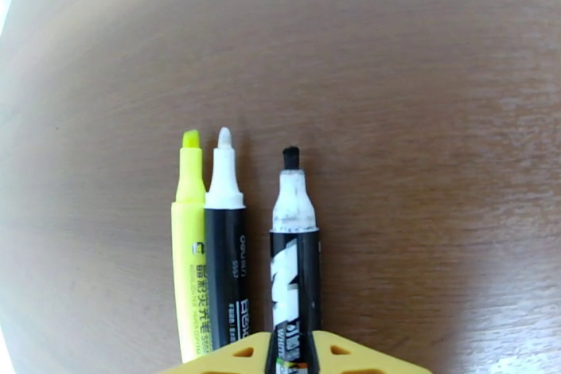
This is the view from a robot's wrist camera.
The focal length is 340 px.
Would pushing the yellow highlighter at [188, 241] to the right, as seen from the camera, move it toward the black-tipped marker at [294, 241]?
yes
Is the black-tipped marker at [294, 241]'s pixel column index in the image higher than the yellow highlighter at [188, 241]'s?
yes
